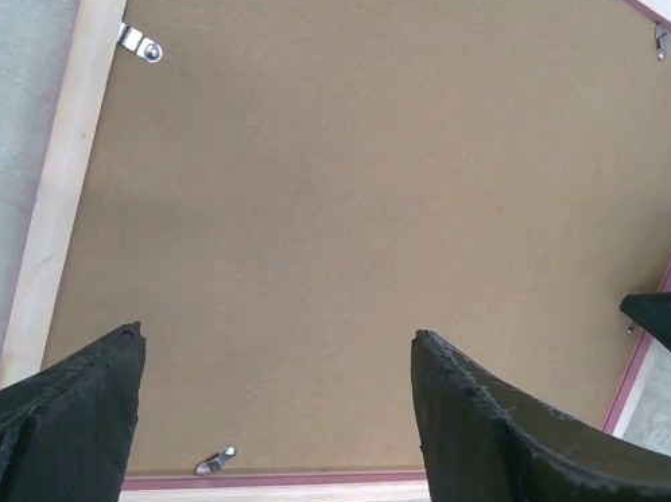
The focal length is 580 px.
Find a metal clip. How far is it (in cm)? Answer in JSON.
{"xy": [135, 42], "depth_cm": 23.2}
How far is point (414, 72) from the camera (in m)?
0.291
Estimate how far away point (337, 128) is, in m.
0.282
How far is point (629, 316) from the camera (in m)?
0.412
